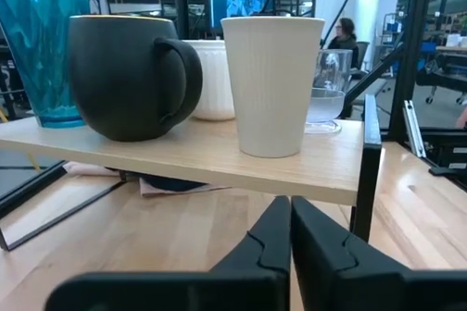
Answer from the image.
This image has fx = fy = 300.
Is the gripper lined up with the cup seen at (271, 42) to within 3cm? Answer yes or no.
No.
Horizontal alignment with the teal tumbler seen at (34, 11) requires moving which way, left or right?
left
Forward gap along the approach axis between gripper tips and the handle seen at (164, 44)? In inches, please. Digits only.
6.6
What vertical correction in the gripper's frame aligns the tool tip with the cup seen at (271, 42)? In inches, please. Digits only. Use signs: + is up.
2.4
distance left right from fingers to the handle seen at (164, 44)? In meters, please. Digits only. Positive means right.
-0.092
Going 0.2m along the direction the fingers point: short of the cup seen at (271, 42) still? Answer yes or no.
No.
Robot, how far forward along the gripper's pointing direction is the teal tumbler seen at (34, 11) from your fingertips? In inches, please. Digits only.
8.7
